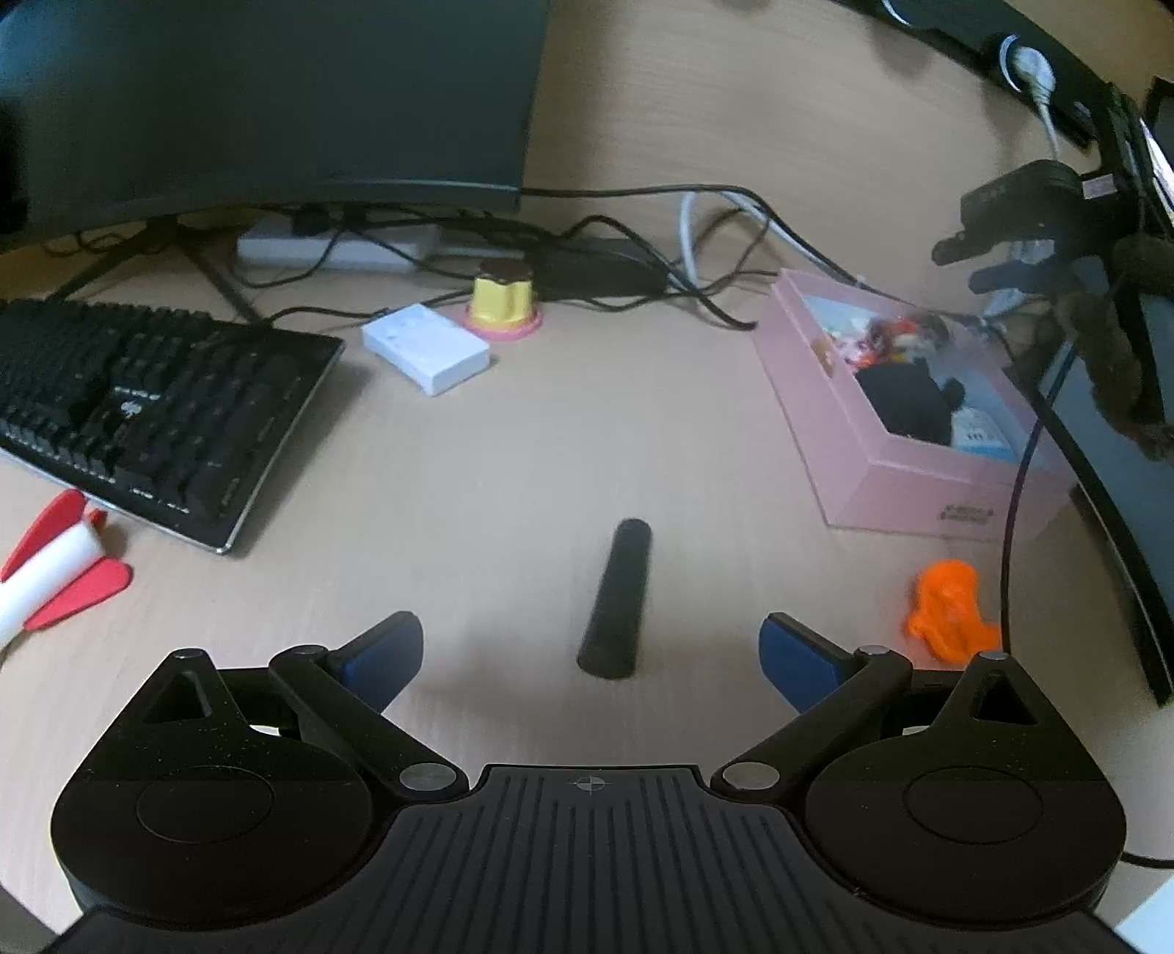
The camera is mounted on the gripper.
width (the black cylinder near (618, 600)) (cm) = 2.1
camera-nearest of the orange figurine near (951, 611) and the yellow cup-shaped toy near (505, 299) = orange figurine
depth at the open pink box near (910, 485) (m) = 0.264
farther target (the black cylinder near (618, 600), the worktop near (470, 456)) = worktop
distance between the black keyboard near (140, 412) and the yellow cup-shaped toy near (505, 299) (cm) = 24.2
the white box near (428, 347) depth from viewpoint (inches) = 12.6
